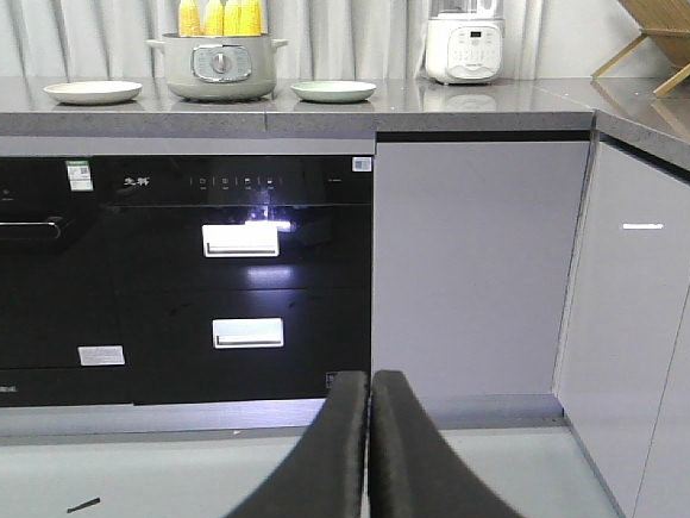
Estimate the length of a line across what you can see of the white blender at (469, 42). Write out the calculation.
Real size: about 19.7 cm
Opposite edges: (426, 42), (502, 42)
Size in pixels = 502 - 426 = 76 px
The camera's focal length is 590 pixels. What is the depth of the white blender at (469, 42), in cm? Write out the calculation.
Distance from the camera = focal length * real size / size in pixels = 590 * 19.7 / 76 = 152.9 cm
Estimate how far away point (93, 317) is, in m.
1.368
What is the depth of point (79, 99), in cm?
122.2
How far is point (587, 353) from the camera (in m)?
1.340
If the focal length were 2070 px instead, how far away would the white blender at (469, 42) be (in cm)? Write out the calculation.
Distance from the camera = focal length * real size / size in pixels = 2070 * 19.7 / 76 = 536.6 cm
